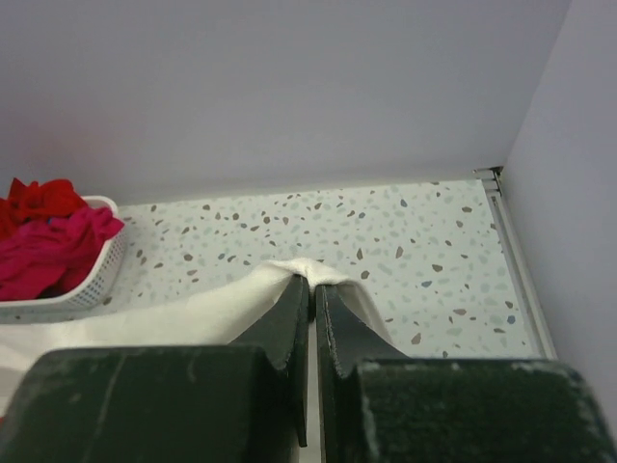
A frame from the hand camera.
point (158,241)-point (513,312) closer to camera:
point (513,312)
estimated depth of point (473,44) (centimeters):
58.2
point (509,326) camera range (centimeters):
61.3
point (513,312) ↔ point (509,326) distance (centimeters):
2.8
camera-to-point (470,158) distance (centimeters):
78.3
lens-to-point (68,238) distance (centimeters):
70.3
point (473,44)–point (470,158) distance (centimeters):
25.4
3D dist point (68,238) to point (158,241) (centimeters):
16.2
